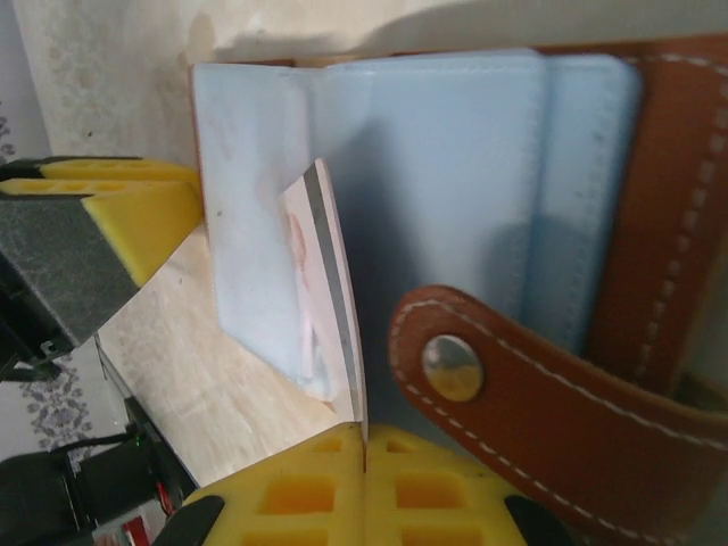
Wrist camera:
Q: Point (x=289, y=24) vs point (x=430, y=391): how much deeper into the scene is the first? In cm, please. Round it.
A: 5
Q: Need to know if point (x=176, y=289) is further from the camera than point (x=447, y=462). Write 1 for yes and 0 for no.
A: 1
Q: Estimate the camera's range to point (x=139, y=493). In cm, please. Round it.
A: 41
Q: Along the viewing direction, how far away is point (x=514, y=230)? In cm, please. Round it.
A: 7
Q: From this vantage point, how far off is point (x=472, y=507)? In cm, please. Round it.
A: 6
